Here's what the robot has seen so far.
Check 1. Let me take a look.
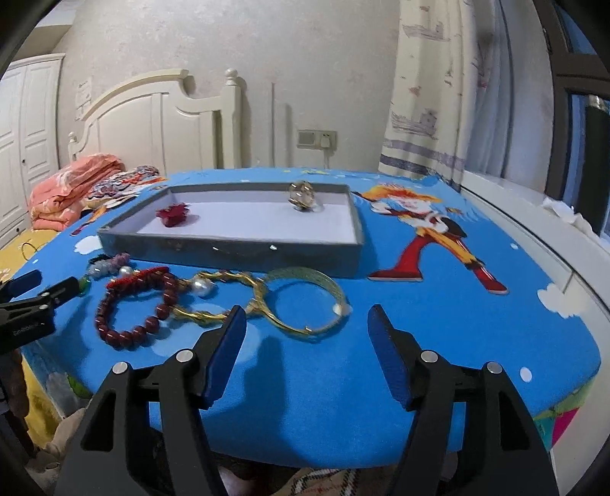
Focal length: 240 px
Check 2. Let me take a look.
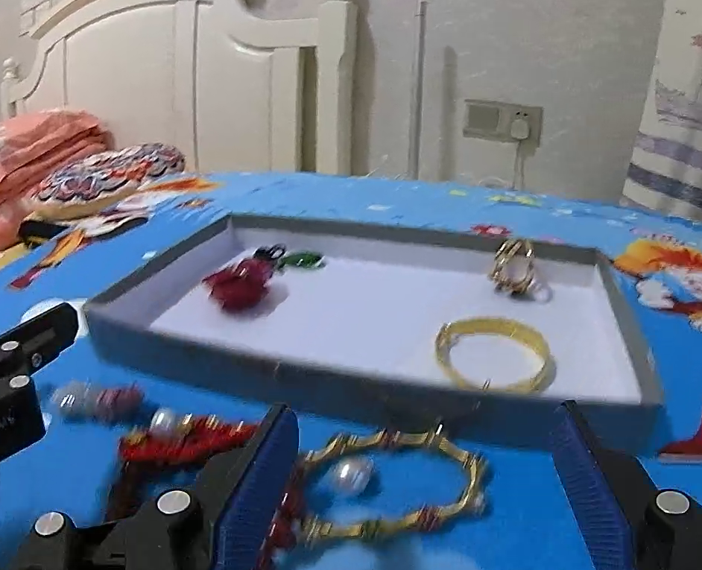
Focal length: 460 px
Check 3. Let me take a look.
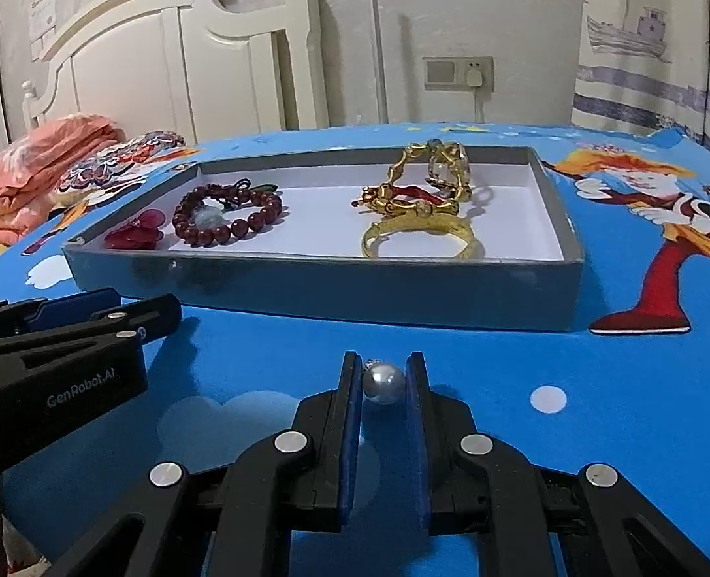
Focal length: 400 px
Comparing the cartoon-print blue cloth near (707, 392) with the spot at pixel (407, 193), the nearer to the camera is the cartoon-print blue cloth near (707, 392).
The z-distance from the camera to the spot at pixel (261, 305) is 0.180 m.
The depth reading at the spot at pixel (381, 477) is 0.107 m.
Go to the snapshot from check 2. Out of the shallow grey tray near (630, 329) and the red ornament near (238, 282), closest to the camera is the shallow grey tray.
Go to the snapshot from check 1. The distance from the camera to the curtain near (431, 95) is 0.538 m.
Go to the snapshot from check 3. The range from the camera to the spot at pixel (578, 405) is 0.116 m.
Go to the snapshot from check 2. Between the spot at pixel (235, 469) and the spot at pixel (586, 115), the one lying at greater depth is the spot at pixel (586, 115).
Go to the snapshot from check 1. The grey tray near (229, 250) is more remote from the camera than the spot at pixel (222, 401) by 0.087 m.
